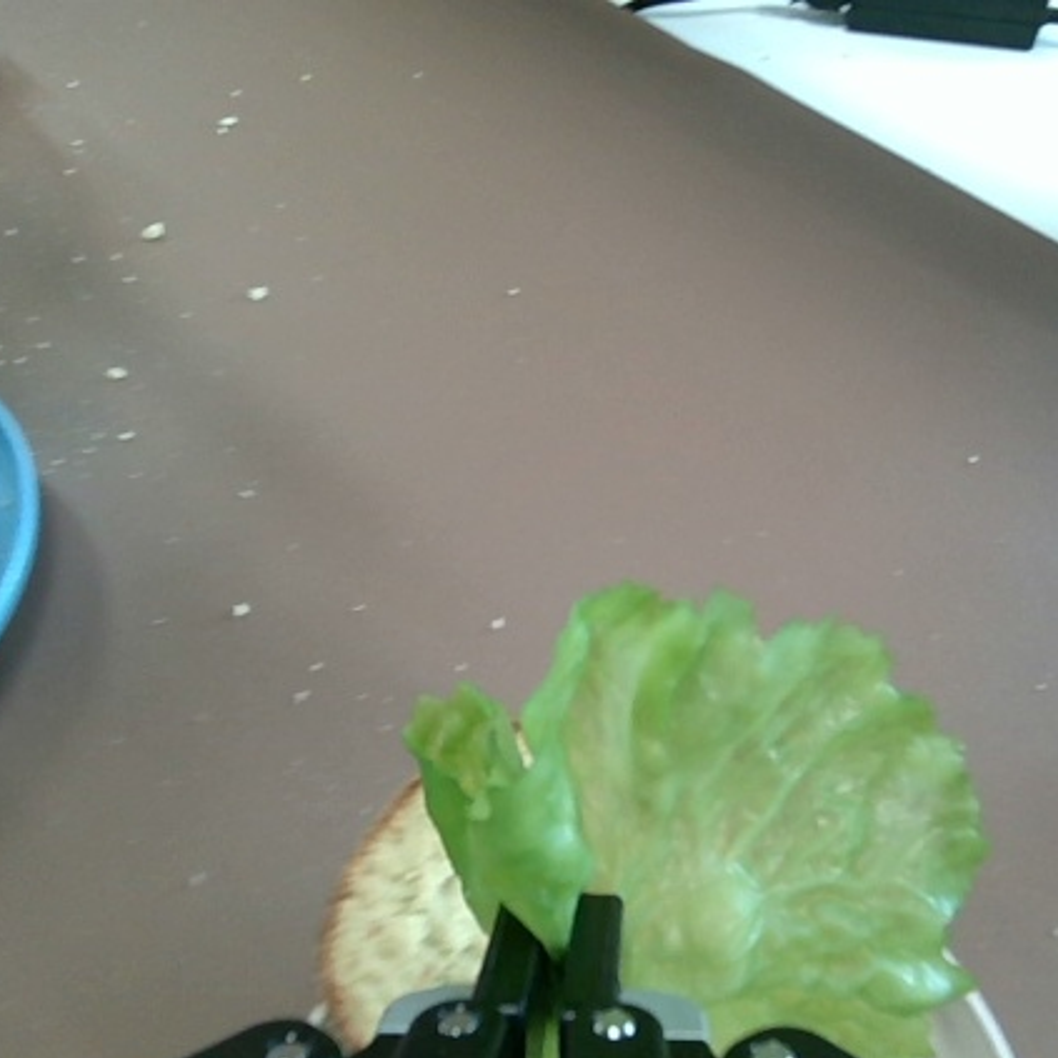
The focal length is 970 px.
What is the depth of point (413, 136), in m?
0.49
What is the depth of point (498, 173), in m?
0.48
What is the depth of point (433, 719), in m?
0.16
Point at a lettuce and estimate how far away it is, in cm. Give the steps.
Location: (776, 806)
Edges: (424, 778), (981, 859)
Size in pixels = sqrt((981 - 424)**2 + (859 - 778)**2) = 563 px
Physical size ~ 9.5 cm
Depth = focal length * physical size / size in pixels = 970 * 9.5 / 563 = 16.4 cm
